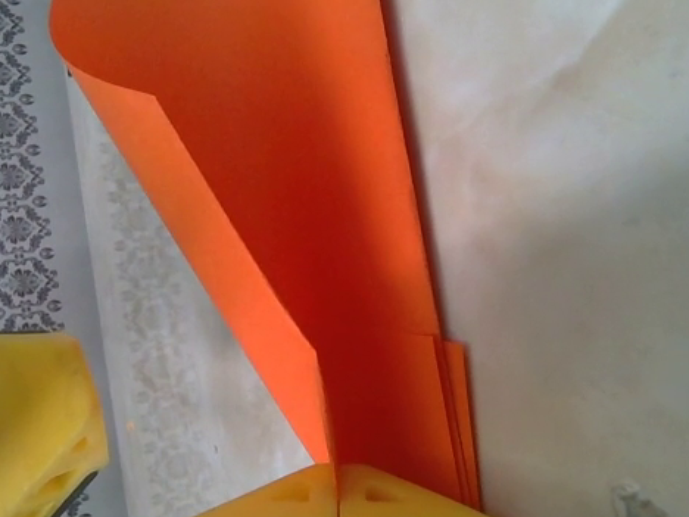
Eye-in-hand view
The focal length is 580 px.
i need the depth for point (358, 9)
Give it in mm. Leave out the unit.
86
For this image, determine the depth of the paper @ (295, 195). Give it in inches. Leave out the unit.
3.8
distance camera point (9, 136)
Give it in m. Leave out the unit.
0.604
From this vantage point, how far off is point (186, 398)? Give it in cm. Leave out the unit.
24.6
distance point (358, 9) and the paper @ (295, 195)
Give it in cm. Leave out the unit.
3.0
